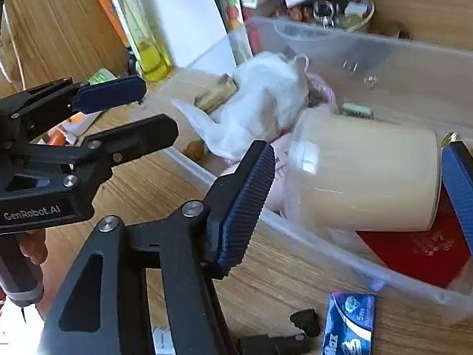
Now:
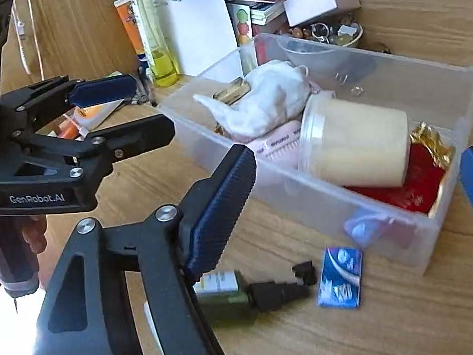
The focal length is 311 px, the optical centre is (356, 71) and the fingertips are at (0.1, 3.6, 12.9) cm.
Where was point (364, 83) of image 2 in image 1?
[378, 70]
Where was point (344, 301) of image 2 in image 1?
out of view
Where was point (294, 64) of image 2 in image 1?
[291, 54]
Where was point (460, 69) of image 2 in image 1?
out of view
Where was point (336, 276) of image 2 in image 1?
[343, 328]
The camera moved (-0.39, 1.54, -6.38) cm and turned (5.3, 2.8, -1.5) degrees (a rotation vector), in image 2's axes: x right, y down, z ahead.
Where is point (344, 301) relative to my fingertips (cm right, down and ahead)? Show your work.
In image 1: out of view, so can't triangulate
Depth by eye: about 16.4 cm
Right of the camera: about -0.8 cm
Down from the camera: about 15.2 cm
Offset = (right, down, depth) - fingertips = (-0.8, 15.2, 16.4) - (0.1, 3.6, 12.9) = (-0.9, 11.6, 3.5) cm
Between the fingers? no
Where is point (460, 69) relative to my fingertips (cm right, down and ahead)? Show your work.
In image 1: out of view, so can't triangulate
Depth by eye: about 26.9 cm
Right of the camera: about 9.4 cm
Down from the camera: about -0.2 cm
Offset = (right, down, depth) - fingertips = (9.4, -0.2, 26.9) - (0.1, 3.6, 12.9) = (9.3, -3.8, 14.0) cm
Between the fingers? no
